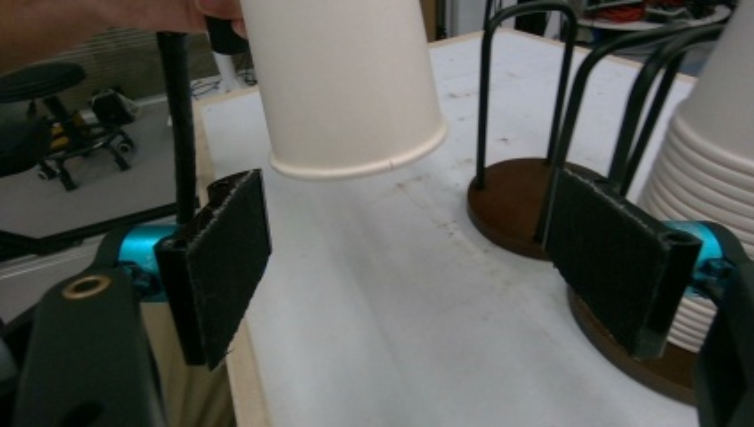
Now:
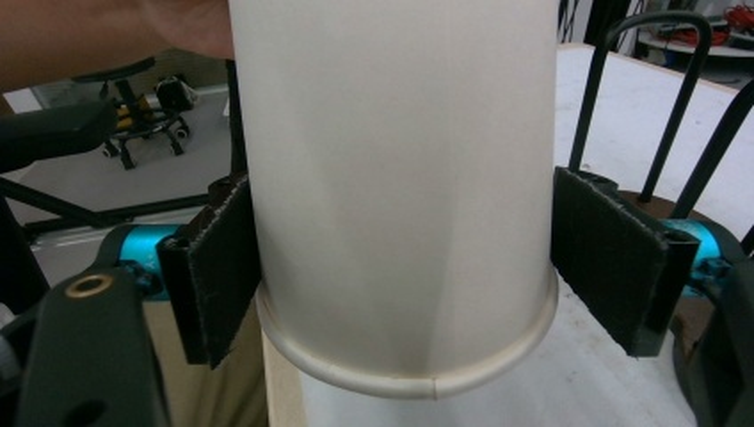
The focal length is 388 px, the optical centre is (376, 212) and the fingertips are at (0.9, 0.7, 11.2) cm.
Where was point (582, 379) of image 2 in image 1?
[495, 317]
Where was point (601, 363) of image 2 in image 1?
[511, 302]
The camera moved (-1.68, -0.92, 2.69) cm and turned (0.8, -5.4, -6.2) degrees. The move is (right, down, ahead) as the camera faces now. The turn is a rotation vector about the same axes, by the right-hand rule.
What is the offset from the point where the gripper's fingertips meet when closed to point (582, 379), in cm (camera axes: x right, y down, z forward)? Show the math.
Same point in image 1: (495, 317)
Lens distortion: small
Corrected for the turn = (495, 317) rotated by (-0.8, 5.4, 6.2) degrees = (524, 341)
Shift in x = 524 - 582 = -58 px
Pixels from centre = 524 - 376 = 148 px
Depth = (focal length × move right - pixels from centre × move ahead) / shift = (388 × (-1.68) - 148 × 2.69) / (-58) = (-651.84 - 398.12) / (-58) = -1049.96 / (-58) = 18.1 cm
Right of the camera = (x - centre x) × depth / focal length = (582 - 376) × 18.1 / 388 = 9.6 cm
Down from the camera = (y - centre y) × depth / focal length = (379 - 212) × 18.1 / 388 = 7.8 cm
Offset = (right, down, depth) - fingertips = (9.6, 7.8, 18.1) - (0.9, 0.7, 11.2) = (8.7, 7.1, 6.9) cm
Between the fingers? no
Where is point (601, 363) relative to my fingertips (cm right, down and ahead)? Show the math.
Same point in image 1: (511, 302)
Lens distortion: small
Corrected for the turn = (511, 302) rotated by (-0.8, 5.4, 6.2) degrees = (543, 328)
Shift in x = 543 - 601 = -58 px
Pixels from centre = 543 - 376 = 167 px
Depth = (focal length × move right - pixels from centre × move ahead) / shift = (388 × (-1.68) - 167 × 2.69) / (-58) = (-651.84 - 449.23) / (-58) = -1101.07 / (-58) = 19.0 cm
Right of the camera ≈ 11.2 cm
Down from the camera ≈ 7.5 cm
Offset = (right, down, depth) - fingertips = (11.2, 7.5, 19.0) - (0.9, 0.7, 11.2) = (10.3, 6.8, 7.8) cm
Between the fingers? no
